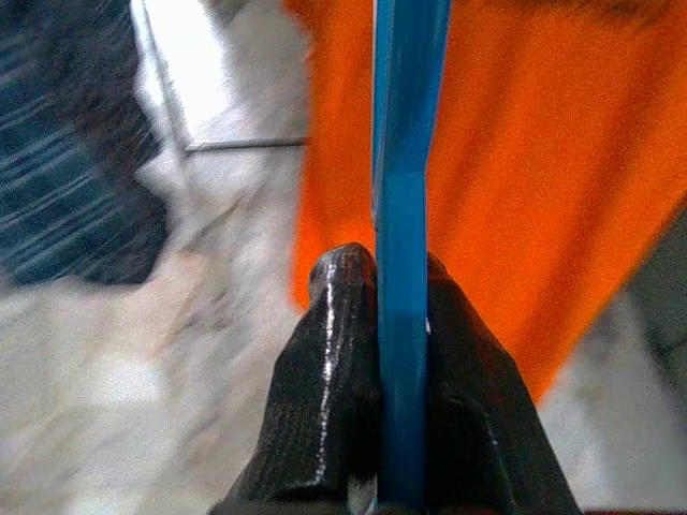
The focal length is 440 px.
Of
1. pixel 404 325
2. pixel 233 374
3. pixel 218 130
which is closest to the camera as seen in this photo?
pixel 404 325

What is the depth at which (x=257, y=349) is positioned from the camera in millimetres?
764

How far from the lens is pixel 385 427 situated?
6.0cm

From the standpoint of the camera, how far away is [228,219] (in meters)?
0.880

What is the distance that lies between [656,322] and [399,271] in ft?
3.061

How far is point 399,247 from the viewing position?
62 mm

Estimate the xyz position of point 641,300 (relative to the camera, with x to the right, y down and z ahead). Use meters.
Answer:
(0.568, 0.091, 0.822)

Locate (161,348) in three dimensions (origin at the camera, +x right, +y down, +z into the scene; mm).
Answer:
(-312, 166, 758)

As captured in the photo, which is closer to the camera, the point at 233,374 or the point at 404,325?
the point at 404,325

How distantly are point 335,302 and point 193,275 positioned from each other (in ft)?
2.624

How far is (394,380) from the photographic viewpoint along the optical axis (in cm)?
6.0

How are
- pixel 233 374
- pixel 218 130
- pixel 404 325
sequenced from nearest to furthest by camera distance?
pixel 404 325, pixel 233 374, pixel 218 130

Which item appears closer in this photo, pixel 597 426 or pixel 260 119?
pixel 597 426

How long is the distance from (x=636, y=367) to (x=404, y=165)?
3.217 feet

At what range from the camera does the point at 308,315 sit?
0.070m

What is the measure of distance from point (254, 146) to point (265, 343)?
17.73 inches

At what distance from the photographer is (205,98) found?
104.0cm

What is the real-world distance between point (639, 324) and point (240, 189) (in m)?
0.837

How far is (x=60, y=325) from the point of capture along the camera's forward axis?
775 millimetres

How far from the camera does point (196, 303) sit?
797mm

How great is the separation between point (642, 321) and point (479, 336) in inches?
37.06

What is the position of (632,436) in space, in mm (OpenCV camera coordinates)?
(530, 333, 790)
